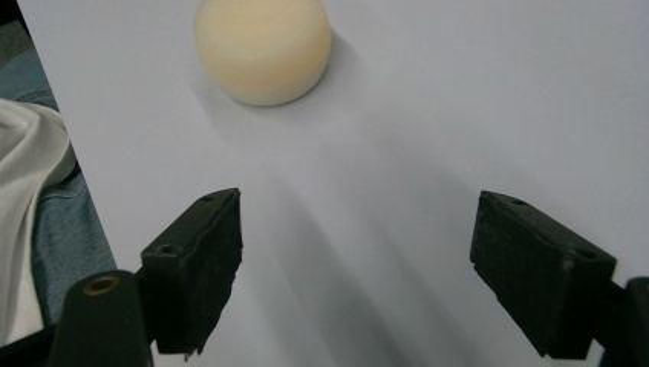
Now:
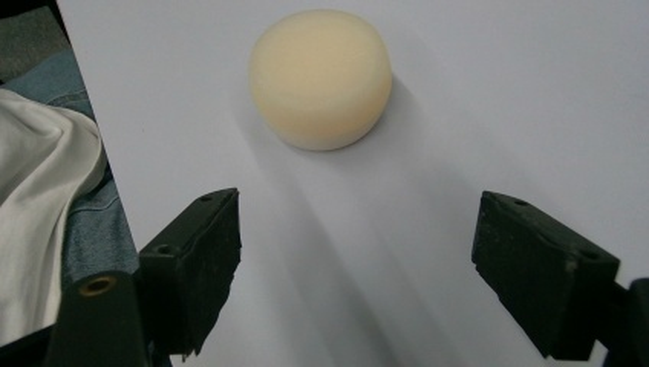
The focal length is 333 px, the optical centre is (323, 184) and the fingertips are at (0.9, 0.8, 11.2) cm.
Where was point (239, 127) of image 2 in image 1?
[193, 93]
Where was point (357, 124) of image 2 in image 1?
[300, 73]
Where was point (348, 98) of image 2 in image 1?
[287, 46]
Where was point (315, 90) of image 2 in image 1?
[255, 40]
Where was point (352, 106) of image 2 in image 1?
[292, 54]
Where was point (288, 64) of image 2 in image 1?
[229, 20]
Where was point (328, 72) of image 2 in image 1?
[266, 23]
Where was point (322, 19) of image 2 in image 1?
out of view
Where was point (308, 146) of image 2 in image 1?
[257, 101]
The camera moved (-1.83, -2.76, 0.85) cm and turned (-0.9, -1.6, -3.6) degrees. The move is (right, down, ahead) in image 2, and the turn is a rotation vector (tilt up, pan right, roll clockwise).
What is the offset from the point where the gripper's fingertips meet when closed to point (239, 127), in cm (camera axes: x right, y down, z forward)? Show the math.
Same point in image 1: (193, 93)
Lens distortion: small
Corrected for the turn = (193, 93) rotated by (0.9, 1.6, 3.6) degrees = (209, 81)
Disparity in y = 81 − 127 = -46 px
Pixels from centre = 81 − 184 = -103 px
Depth = (focal length × move down − pixels from centre × move ahead) / disparity = (333 × (-2.76) − (-103) × 0.85) / (-46) = (-919.08 − (-87.55)) / (-46) = -831.53 / (-46) = 18.1 cm
Right of the camera = (x − centre x) × depth / focal length = (239 − 323) × 18.1 / 333 = -4.6 cm
Down from the camera = (y − centre y) × depth / focal length = (127 − 184) × 18.1 / 333 = -3.1 cm
From the fingertips = (right, down, depth) − fingertips = (-4.6, -3.1, 18.1) − (0.9, 0.8, 11.2) = (-5.5, -3.9, 6.9) cm
Is that point where the fingertips would close? no
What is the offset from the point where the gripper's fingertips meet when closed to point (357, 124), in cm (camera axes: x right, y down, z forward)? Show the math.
Same point in image 1: (300, 73)
Lens distortion: small
Corrected for the turn = (300, 73) rotated by (0.9, 1.6, 3.6) degrees = (316, 66)
Disparity in y = 66 − 124 = -58 px
Pixels from centre = 66 − 184 = -118 px
Depth = (focal length × move down − pixels from centre × move ahead) / disparity = (333 × (-2.76) − (-118) × 0.85) / (-58) = (-919.08 − (-100.3)) / (-58) = -818.78 / (-58) = 14.1 cm
Right of the camera = (x − centre x) × depth / focal length = (357 − 323) × 14.1 / 333 = 1.4 cm
Down from the camera = (y − centre y) × depth / focal length = (124 − 184) × 14.1 / 333 = -2.5 cm
From the fingertips = (right, down, depth) − fingertips = (1.4, -2.5, 14.1) − (0.9, 0.8, 11.2) = (0.5, -3.3, 2.9) cm
Is that point where the fingertips would close? no
